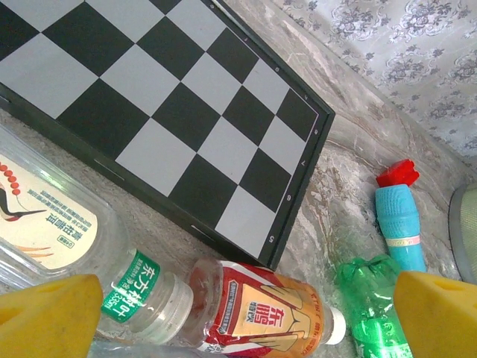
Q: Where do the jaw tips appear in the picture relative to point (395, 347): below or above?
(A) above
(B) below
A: (A) above
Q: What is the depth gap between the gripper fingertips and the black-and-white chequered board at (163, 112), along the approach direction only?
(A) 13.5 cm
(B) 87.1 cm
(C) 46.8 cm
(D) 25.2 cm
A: (A) 13.5 cm
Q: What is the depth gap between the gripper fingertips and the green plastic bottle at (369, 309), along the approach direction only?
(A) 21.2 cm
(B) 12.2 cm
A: (B) 12.2 cm
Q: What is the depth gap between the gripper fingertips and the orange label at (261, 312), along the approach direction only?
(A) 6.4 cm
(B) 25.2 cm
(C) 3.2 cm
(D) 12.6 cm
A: (A) 6.4 cm
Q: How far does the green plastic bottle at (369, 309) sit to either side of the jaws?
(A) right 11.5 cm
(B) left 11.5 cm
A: (A) right 11.5 cm
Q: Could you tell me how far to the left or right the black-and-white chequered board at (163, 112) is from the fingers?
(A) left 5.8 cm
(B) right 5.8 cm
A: (A) left 5.8 cm
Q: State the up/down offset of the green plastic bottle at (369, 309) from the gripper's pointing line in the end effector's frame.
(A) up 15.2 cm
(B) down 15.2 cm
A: (B) down 15.2 cm
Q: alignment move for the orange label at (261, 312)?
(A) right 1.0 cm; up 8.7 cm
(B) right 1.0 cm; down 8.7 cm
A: (B) right 1.0 cm; down 8.7 cm
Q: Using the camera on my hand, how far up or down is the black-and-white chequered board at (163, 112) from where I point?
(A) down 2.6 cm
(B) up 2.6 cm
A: (B) up 2.6 cm
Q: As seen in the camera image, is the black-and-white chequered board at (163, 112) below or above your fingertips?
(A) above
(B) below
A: (A) above
